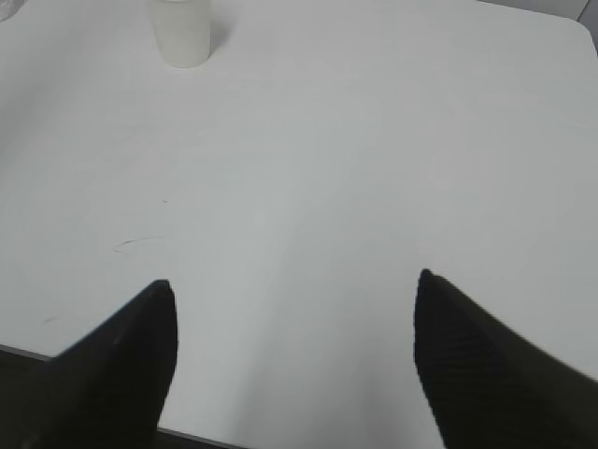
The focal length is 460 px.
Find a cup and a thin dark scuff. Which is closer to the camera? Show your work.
Cup: at (182, 32), depth ≈ 45.8 cm
Thin dark scuff: at (138, 241), depth ≈ 37.0 cm
Depths: 37.0 < 45.8
Answer: thin dark scuff
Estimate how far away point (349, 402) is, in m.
0.315
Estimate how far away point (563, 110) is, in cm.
52.9
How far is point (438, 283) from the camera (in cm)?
11.1
